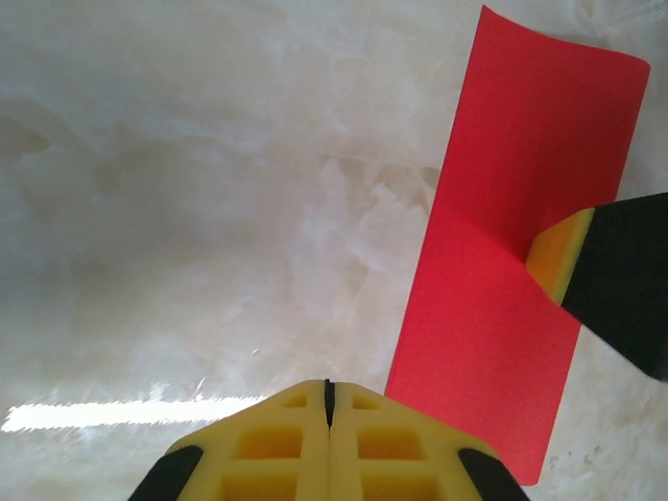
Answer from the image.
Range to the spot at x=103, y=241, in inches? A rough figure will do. 4 in, roughly.
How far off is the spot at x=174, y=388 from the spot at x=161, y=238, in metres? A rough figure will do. Approximately 0.05 m.
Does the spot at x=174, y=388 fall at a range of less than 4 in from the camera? no
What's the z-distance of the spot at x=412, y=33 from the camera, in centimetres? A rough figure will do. Approximately 15 cm.
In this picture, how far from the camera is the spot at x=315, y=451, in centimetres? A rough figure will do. It's about 6 cm away.
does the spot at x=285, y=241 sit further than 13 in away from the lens no
